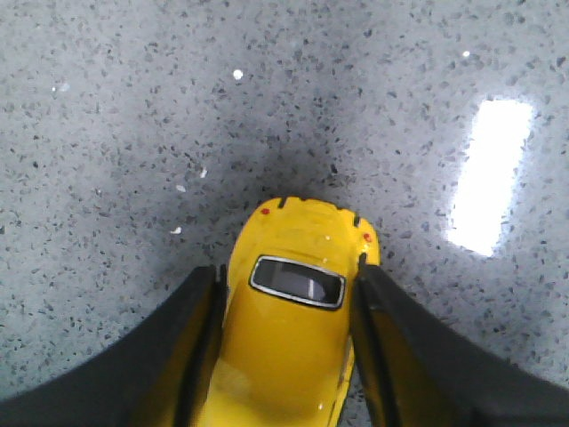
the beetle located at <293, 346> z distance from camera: 11.6 centimeters.
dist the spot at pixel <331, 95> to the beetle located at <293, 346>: 8.1 centimeters.
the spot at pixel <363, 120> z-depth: 14.6 centimeters.
